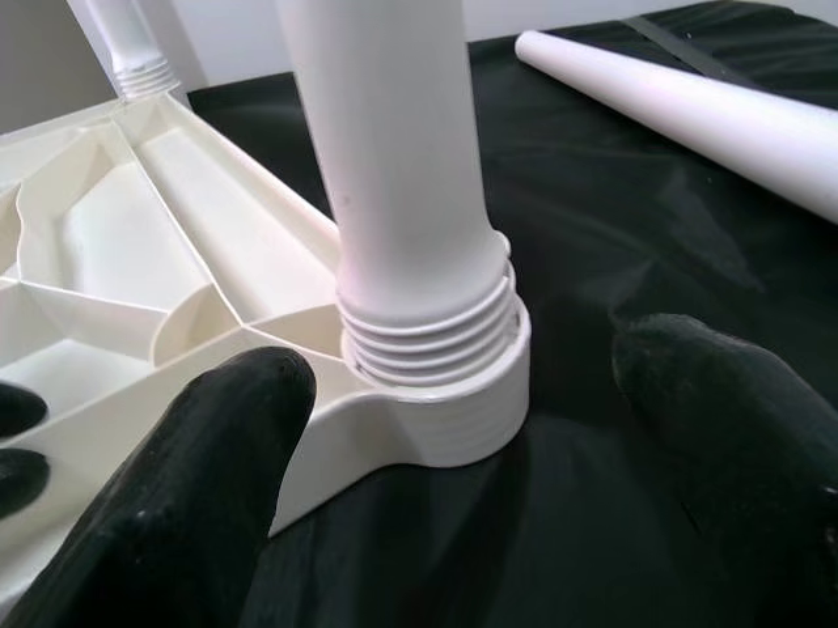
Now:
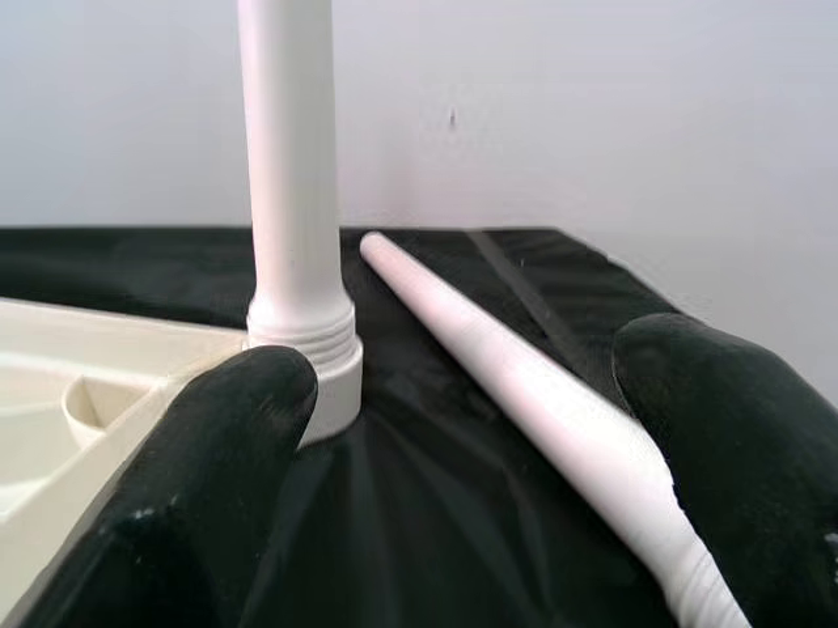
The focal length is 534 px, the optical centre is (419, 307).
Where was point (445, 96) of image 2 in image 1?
out of view
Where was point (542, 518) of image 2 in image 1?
[756, 247]
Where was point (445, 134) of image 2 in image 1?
out of view
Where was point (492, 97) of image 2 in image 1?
out of view
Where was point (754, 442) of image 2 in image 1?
on the gripper
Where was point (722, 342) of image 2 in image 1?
on the gripper
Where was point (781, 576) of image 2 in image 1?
on the gripper
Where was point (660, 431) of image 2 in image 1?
on the gripper
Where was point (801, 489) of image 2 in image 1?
on the gripper
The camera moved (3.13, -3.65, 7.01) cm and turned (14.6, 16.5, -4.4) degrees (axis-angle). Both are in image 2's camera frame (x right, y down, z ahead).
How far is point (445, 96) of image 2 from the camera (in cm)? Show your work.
Match in image 1: out of view, so can't triangulate
Depth by eye ≈ 59.4 cm
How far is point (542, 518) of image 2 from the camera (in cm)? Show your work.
Match in image 1: (756, 247)
Lens distortion: small
Without the rotation = (756, 247) rotated by (-14.6, -16.5, 4.4) degrees = (569, 401)
Shift in y = 401 − 518 = -117 px
Pixels from centre = 401 − 307 = 94 px
Depth = (focal length × move down − pixels from centre × move ahead) ÷ shift = (534 × (-3.65) − 94 × 7.01) ÷ (-117) = (-1949.1 − 658.94) ÷ (-117) = -2608.04 ÷ (-117) = 22.3 cm
